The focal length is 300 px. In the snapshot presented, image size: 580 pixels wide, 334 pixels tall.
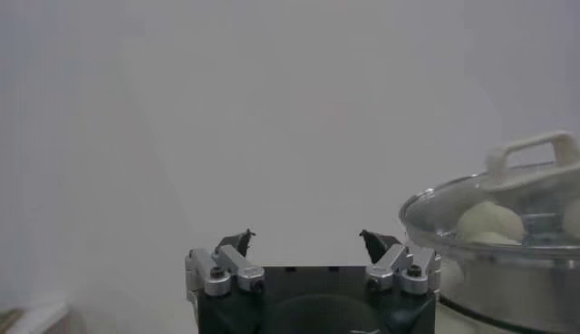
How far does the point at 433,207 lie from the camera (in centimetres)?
41.2

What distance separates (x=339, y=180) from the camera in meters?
0.576

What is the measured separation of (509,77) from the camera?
1.942ft

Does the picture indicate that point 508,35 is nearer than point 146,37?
No

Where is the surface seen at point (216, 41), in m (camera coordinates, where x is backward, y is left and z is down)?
(-0.518, 0.131, -0.221)

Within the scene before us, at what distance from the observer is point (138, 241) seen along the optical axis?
1.803 feet

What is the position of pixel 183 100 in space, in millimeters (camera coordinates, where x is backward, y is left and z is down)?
(-525, 191, -120)

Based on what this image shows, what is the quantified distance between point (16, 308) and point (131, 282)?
8.28 inches

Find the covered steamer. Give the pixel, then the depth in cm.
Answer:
[507, 271], 22.6 cm

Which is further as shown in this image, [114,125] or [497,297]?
[114,125]

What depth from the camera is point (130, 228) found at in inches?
21.44

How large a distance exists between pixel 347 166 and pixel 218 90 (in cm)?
27.6

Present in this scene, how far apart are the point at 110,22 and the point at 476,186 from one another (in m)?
0.638

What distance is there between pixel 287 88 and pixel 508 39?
45.2cm

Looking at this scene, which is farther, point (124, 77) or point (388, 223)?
point (388, 223)

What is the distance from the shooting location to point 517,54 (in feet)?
1.932

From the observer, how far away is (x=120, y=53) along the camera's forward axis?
0.502 metres

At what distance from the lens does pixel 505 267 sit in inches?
8.92
